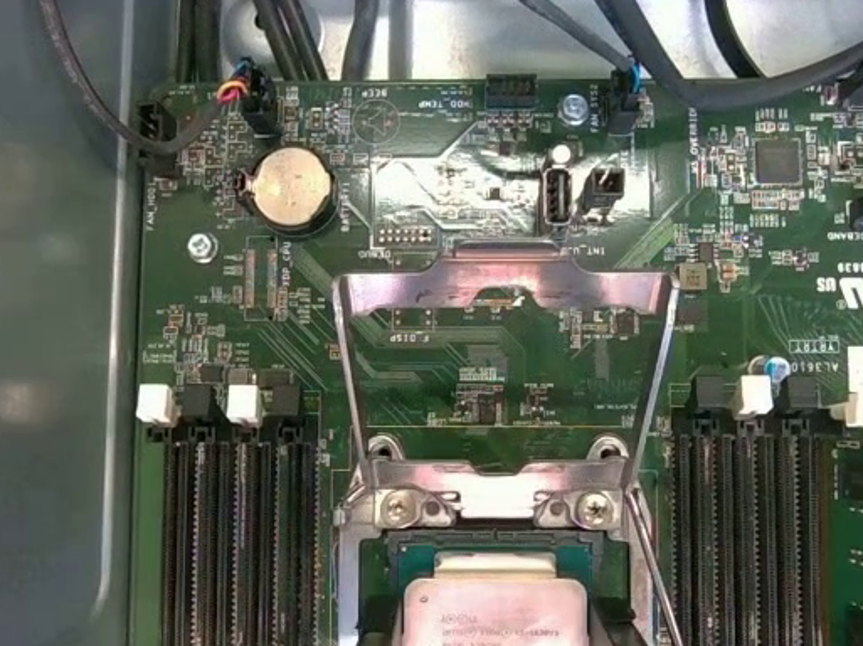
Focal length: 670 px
- Can you estimate how wide the chip near (779, 164) actually is?
- About 0.011 m
- Camera-to-green board near (498, 382) range?
- About 0.166 m
- Estimate depth: the chip near (779, 164).
- About 0.168 m
- dist the green board near (498, 382) to the chip near (779, 164)?
- About 0.090 m
